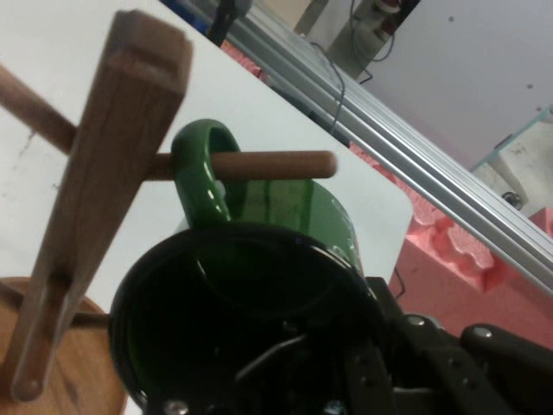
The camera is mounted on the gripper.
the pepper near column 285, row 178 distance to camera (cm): Not found
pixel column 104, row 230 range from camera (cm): 19
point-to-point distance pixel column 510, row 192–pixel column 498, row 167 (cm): 10
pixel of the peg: column 271, row 164
